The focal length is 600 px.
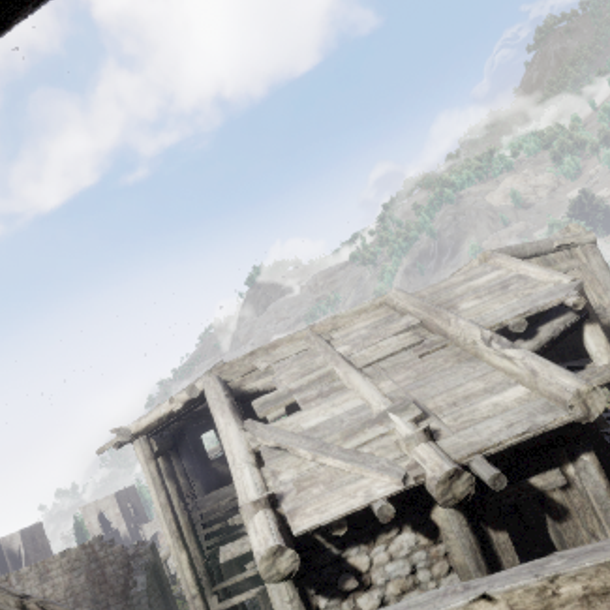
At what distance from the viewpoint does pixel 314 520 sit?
26.7 ft

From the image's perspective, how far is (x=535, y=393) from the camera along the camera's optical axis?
9.45 meters

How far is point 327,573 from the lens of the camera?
333 inches

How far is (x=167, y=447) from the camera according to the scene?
612 inches

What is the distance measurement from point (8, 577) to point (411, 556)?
29.9 m

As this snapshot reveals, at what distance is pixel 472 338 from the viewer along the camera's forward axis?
11084 mm

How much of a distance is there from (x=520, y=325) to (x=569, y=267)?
395 cm

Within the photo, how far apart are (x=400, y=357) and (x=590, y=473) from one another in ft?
12.4

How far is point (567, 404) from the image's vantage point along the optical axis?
8.76 m

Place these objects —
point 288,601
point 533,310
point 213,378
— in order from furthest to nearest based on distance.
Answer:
point 213,378, point 533,310, point 288,601

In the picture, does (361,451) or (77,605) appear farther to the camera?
(77,605)

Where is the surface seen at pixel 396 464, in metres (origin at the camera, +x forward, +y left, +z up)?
(8.73, -1.25, -2.32)

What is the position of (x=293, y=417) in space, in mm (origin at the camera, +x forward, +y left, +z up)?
(10939, 267, -2096)

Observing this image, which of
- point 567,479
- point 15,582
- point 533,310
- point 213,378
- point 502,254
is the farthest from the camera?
point 15,582

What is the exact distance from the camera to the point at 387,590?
8491 mm

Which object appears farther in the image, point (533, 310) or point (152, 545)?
point (152, 545)

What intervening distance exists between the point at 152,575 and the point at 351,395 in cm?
2455

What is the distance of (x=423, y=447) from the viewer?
8.75m

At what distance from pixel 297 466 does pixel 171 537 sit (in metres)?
5.22

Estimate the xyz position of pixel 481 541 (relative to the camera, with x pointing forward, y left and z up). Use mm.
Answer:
(8869, -2466, -3440)

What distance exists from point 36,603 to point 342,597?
7.21 m

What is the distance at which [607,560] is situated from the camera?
4645 mm
